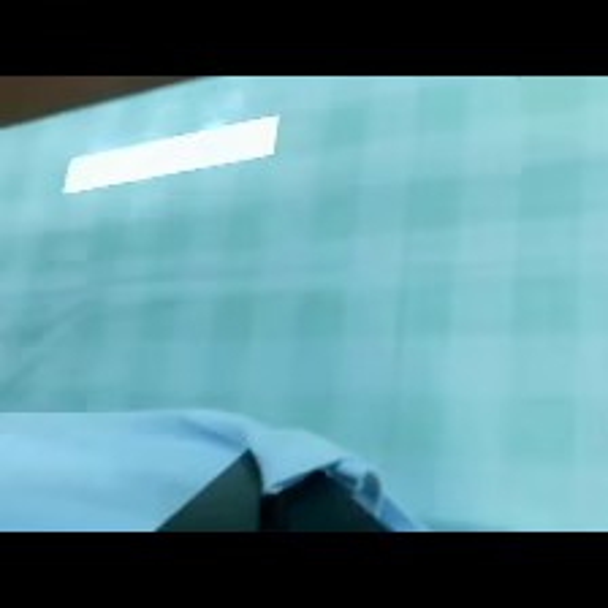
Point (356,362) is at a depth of 0.457 meters.
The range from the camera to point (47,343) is 0.610 meters.
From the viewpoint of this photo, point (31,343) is 0.620 meters away.
